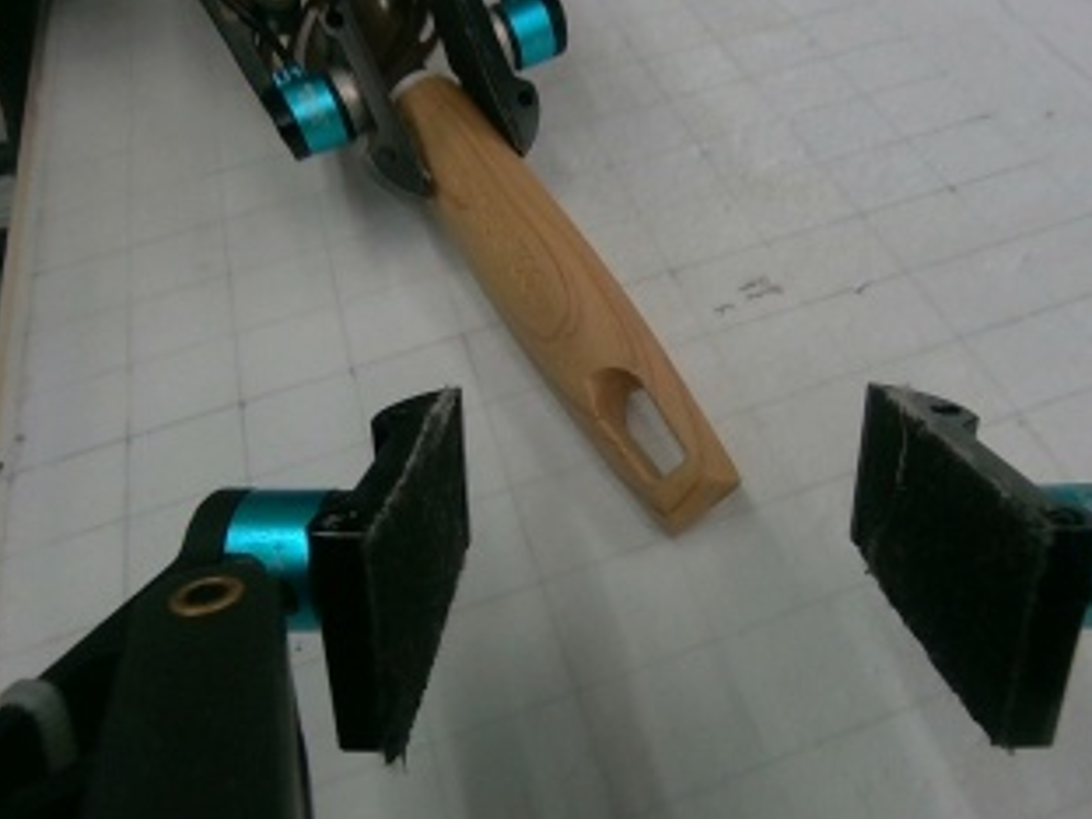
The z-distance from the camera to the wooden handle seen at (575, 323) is 0.143 m.
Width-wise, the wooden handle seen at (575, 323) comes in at 0.022 m.
